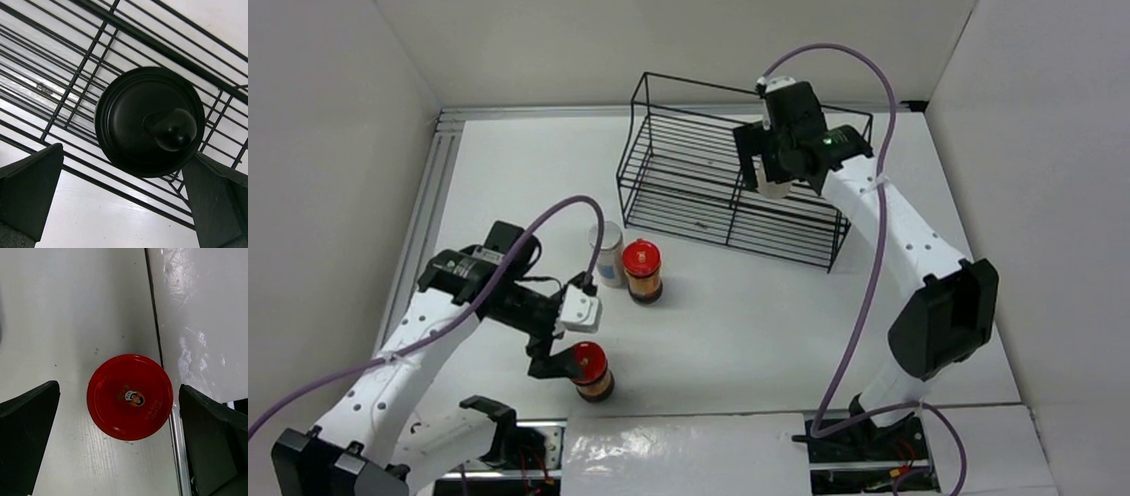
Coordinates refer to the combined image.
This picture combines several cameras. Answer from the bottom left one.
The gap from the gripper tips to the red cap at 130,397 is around 1.9 cm.
